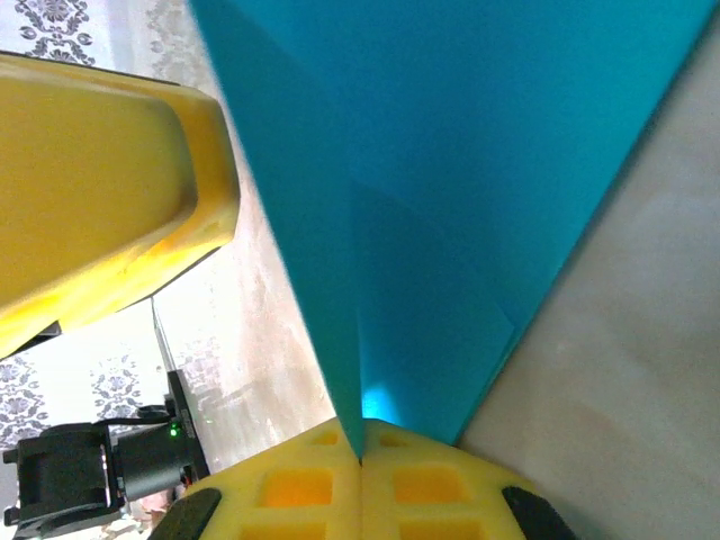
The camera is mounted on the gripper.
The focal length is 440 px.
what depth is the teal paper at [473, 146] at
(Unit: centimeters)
6.3 cm
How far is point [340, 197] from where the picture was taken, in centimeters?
7.9 cm
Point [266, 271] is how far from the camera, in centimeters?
16.6 cm
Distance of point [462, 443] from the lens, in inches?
3.1 in
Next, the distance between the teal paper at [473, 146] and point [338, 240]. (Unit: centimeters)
2.9 cm
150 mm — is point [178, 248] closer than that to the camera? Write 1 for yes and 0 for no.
1
